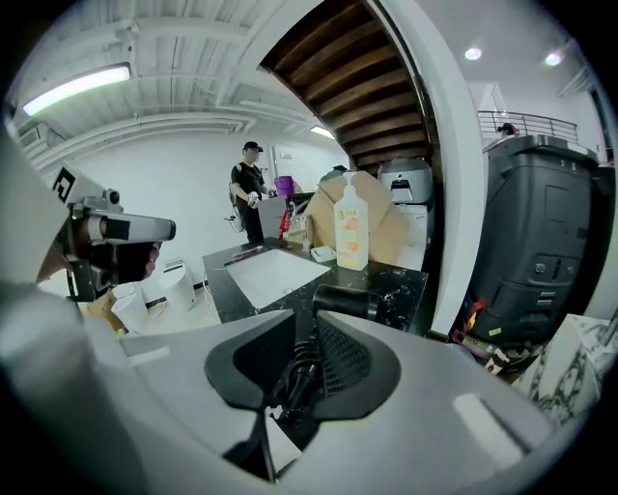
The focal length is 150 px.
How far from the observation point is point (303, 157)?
3121 millimetres

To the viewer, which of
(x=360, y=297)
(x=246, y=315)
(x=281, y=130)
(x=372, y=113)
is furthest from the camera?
(x=281, y=130)

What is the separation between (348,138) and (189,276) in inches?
121.63

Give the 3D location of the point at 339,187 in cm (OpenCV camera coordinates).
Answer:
(12.2, -22.2, 55.2)

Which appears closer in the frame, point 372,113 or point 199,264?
point 372,113

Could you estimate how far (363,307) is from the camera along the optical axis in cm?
22.8

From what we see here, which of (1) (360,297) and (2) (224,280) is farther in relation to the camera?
(2) (224,280)

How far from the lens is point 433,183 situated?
3.586 feet

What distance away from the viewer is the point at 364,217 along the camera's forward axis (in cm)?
41.7

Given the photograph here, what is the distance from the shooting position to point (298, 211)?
1.088 m

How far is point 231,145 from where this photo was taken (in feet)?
6.993

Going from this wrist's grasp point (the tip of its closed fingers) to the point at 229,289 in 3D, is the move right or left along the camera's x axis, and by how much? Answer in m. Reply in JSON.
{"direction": "left", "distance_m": 0.255}

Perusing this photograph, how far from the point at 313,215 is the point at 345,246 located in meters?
0.264

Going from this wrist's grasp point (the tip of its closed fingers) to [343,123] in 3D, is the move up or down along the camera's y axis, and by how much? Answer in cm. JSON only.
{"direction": "up", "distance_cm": 169.7}

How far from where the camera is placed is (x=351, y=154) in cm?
220.4

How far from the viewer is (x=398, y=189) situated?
1.198 meters

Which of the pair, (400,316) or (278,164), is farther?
(278,164)

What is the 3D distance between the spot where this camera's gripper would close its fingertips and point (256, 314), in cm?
27.4

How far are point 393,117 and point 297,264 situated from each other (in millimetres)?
2160

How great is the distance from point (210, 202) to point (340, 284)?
252.5 cm

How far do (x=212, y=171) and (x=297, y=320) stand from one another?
8.880ft

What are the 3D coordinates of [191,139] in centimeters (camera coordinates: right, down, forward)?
(-190.2, -167.8, 168.9)

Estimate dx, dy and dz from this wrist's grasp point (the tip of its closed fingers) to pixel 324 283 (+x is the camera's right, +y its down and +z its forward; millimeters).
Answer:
(55, 69, 319)

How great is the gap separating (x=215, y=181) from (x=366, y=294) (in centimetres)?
272.8

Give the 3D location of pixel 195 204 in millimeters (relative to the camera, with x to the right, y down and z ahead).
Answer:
(-1802, -612, 1947)

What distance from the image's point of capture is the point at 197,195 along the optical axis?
6.391 feet

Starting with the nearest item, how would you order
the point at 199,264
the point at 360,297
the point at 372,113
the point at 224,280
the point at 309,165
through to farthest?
1. the point at 360,297
2. the point at 224,280
3. the point at 372,113
4. the point at 199,264
5. the point at 309,165
